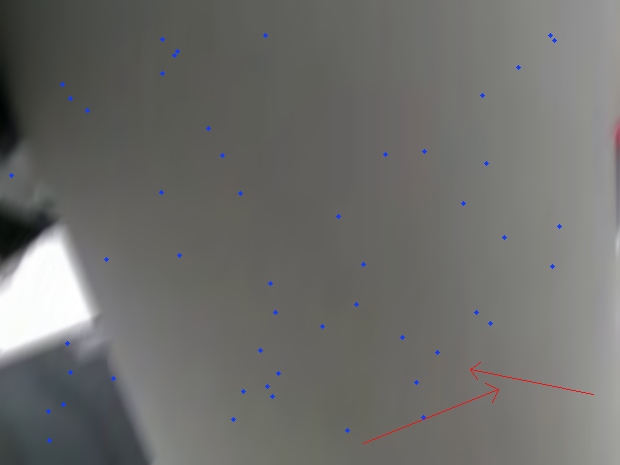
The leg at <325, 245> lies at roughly 4.7 centimeters from the camera.
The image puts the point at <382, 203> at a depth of 4.6 centimeters.
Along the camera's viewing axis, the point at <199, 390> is 5.4 centimeters out.
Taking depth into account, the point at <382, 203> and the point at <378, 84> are 0.8 centimeters apart.
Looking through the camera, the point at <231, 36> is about 4.2 centimeters away.
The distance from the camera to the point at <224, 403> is 5.4 centimeters.
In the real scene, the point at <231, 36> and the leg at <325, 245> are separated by 1.5 centimeters, point to point.
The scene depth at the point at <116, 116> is 4.6 centimeters.
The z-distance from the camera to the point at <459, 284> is 4.8 centimeters.
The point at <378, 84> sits 4.3 centimeters from the camera.
